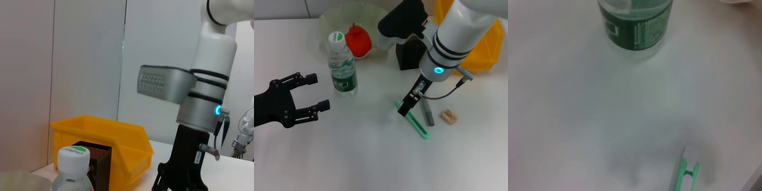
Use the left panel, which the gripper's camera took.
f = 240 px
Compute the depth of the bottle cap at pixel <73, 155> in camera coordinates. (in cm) 23.1 centimetres.
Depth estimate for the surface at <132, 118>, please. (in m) 0.976 metres.
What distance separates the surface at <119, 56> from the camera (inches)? 37.4 inches.
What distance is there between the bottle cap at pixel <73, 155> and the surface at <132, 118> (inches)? 29.5 inches.
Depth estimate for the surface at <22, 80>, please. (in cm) 51.7 centimetres.
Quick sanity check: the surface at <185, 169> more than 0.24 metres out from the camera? Yes.
